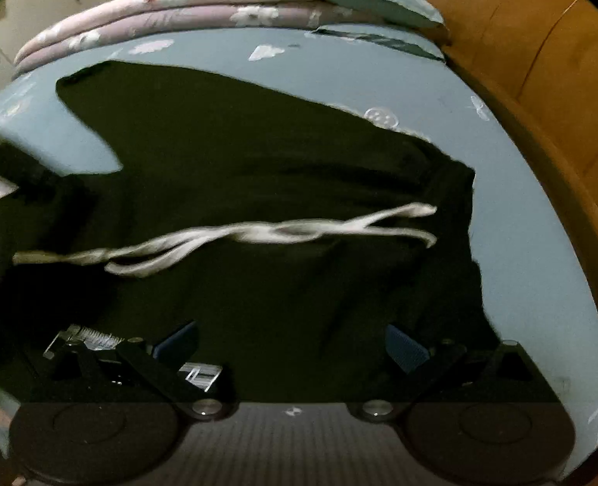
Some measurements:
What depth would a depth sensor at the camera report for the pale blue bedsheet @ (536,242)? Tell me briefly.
Depth: 266 millimetres.

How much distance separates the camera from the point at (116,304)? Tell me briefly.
About 182 millimetres from the camera.

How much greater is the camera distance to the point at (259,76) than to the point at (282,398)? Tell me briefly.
About 278 millimetres.

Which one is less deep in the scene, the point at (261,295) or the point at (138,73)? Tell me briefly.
The point at (261,295) is nearer.

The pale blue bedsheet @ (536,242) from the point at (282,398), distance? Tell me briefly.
Estimated: 335 millimetres.

